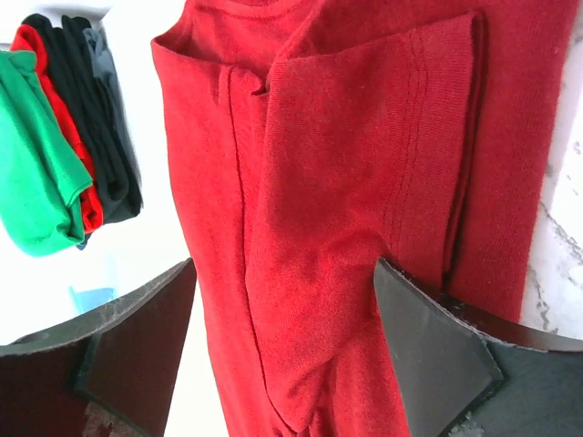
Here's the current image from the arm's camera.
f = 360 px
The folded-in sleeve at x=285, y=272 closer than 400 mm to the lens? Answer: Yes
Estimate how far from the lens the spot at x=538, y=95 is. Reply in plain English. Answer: 96 mm from the camera.
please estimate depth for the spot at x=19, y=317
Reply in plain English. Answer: About 621 mm.
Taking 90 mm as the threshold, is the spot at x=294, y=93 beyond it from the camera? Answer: Yes
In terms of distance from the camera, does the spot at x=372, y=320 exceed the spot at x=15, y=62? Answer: No
